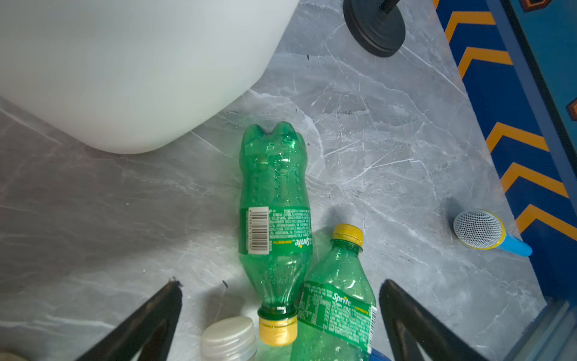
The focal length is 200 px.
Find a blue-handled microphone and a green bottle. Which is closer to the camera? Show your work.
Blue-handled microphone: pixel (479, 228), depth ≈ 26.5 cm
Green bottle: pixel (275, 237), depth ≈ 14.5 cm
Depths: 14.5 < 26.5
Answer: green bottle
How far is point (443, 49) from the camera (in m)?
0.398
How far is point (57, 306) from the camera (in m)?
0.141
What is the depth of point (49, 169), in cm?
15.3
